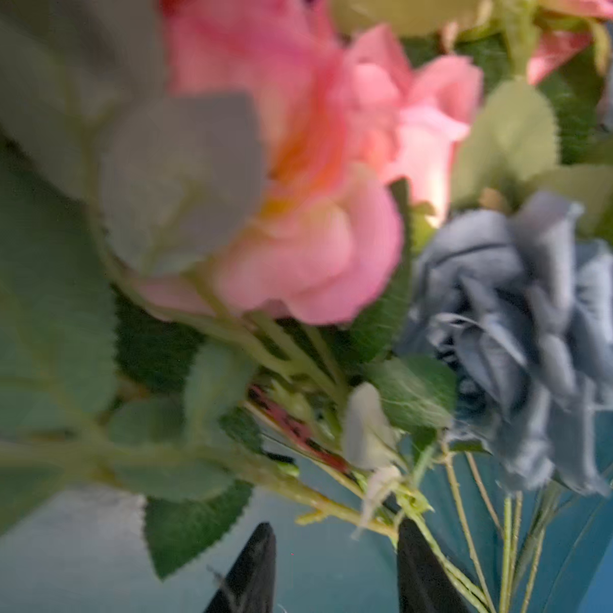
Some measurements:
**Question:** Is the gripper going to be short of the pink rose at <419, 105> even after moving 60 mm in the direction it points? (yes/no)
**Answer:** no

**Question:** How far must you still advance to be level with the stem at <450, 467>?
**Answer:** 89 mm

**Question:** Looking at the wrist feed, should the fingers be moved up or down to point at the pink rose at <419, 105>?
**Answer:** up

